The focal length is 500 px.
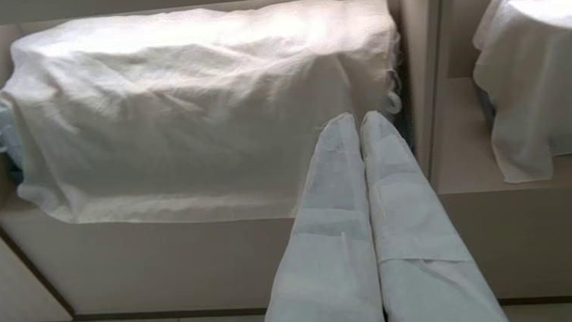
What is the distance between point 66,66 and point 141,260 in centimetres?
40.9

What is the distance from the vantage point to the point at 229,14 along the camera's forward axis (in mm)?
967

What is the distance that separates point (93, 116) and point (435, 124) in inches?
23.91

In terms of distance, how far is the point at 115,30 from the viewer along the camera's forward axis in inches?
38.93

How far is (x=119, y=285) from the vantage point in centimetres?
112.5

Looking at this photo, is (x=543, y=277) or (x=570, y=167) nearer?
(x=570, y=167)

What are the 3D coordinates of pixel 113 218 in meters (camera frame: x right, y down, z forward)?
(-0.319, 0.106, 0.945)

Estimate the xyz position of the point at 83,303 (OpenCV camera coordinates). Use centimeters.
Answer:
(-47.0, 33.1, 118.9)

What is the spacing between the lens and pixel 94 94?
0.93m

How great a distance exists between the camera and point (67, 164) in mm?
965

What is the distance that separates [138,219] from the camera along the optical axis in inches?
36.98

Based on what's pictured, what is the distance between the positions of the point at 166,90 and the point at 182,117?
55mm

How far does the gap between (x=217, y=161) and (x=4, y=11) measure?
15.81 inches

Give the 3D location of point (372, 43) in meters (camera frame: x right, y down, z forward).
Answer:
(0.148, -0.200, 0.841)

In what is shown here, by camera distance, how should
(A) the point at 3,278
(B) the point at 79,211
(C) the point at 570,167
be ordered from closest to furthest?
(C) the point at 570,167 < (B) the point at 79,211 < (A) the point at 3,278

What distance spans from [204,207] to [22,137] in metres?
0.36

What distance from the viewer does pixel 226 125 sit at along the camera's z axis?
889 millimetres

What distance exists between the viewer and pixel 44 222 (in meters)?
0.98

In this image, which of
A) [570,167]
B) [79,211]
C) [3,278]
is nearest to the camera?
[570,167]

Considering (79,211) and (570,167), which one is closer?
(570,167)

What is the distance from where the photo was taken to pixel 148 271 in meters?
1.08

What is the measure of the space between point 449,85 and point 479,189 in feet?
0.99

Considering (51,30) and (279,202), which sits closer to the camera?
(279,202)
